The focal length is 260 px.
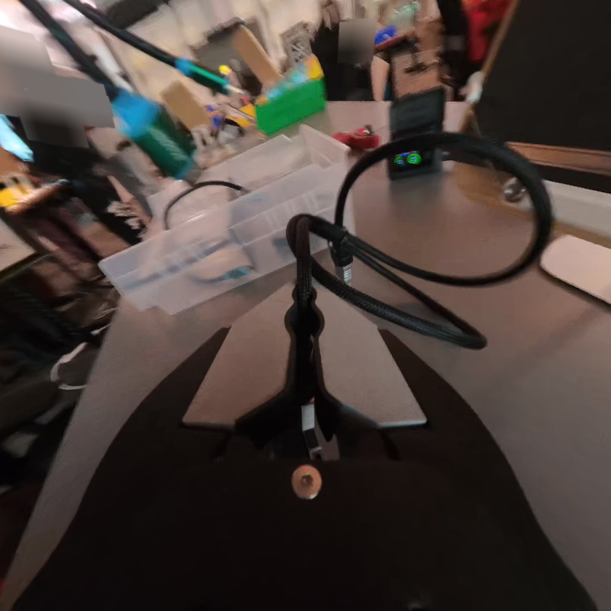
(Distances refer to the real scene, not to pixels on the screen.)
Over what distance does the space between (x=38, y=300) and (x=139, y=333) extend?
1.941 ft

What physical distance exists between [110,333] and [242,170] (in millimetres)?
318

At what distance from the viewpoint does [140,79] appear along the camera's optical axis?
4.691 meters

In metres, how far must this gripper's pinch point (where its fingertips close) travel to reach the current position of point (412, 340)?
0.106

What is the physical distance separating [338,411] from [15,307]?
2387mm

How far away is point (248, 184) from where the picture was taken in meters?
0.436

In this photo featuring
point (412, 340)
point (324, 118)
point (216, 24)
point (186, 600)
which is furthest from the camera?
point (216, 24)

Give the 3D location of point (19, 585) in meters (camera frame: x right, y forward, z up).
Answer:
(-0.192, 0.172, -0.188)

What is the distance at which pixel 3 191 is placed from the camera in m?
1.797

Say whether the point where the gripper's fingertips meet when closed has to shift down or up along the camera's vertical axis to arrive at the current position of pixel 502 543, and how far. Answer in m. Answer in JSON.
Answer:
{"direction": "down", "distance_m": 0.053}

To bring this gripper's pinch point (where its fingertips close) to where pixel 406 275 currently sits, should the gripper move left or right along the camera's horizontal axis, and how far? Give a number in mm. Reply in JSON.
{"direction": "right", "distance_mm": 99}

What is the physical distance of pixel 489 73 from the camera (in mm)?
154

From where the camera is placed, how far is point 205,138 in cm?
156.9

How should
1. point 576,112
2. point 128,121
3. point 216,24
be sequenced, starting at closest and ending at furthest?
point 576,112 < point 128,121 < point 216,24

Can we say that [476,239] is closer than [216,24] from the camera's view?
Yes

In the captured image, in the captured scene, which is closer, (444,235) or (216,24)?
(444,235)

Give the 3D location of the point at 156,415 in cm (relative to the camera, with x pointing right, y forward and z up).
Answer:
(-3.8, 6.5, -2.8)

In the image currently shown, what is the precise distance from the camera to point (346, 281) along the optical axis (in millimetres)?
215

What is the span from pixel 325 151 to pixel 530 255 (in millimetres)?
274

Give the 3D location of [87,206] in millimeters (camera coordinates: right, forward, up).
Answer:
(-1892, 2227, 864)

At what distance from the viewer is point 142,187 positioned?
293.8cm

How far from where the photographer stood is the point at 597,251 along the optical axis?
0.196 metres

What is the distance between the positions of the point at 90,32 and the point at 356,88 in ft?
4.960

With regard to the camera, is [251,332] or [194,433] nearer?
[194,433]

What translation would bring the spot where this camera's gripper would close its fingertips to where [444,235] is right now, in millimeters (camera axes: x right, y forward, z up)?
(148, 120, 61)

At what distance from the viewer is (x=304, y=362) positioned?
0.123 meters

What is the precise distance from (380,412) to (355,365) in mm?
17
